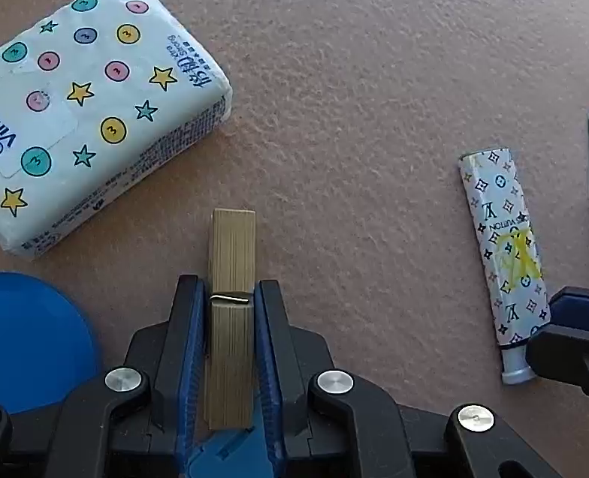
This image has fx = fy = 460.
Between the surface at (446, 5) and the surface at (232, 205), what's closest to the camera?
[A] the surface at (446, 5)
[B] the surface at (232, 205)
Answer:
B
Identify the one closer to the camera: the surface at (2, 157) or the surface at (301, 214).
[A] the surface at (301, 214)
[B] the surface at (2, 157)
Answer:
B
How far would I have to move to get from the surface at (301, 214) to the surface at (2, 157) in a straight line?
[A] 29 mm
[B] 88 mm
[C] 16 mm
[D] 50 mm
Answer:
B
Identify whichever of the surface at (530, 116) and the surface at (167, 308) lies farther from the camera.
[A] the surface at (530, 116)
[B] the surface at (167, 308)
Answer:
A
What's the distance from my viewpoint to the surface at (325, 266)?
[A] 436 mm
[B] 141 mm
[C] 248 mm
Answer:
B
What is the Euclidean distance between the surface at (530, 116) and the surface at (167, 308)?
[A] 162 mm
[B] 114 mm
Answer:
A
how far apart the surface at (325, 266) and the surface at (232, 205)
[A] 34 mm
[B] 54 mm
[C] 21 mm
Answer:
A
